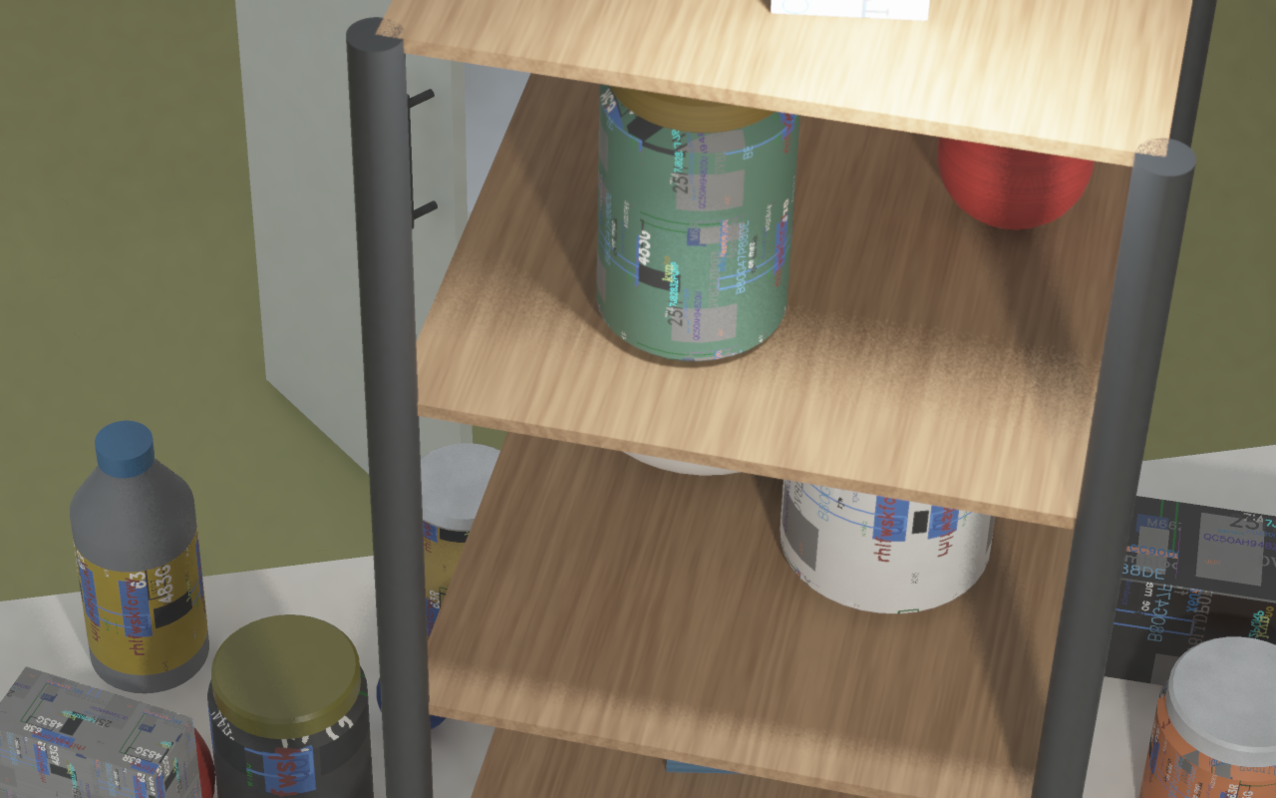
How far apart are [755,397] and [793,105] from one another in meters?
0.17

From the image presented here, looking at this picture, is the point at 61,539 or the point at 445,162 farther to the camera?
the point at 61,539

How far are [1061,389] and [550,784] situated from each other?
0.39 metres

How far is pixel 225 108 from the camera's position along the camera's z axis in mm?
3594

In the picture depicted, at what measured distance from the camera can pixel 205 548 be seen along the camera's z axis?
3079 millimetres

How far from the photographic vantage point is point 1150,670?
68.17 inches

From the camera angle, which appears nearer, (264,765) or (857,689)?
(857,689)

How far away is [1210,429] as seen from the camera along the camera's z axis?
10.605 ft

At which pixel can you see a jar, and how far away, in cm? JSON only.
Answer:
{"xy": [290, 712], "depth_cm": 154.0}

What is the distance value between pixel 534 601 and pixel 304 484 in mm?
1857

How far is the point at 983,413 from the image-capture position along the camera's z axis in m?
1.16

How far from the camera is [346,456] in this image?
317.8 cm

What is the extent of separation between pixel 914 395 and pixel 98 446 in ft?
1.98

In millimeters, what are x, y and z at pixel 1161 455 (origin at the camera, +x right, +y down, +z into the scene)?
(534, 57, 3203)

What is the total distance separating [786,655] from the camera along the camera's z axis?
129.3cm

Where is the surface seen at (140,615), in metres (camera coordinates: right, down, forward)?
(-0.266, 0.116, 1.678)

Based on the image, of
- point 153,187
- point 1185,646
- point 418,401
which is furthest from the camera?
point 153,187

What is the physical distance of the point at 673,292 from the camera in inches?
45.17
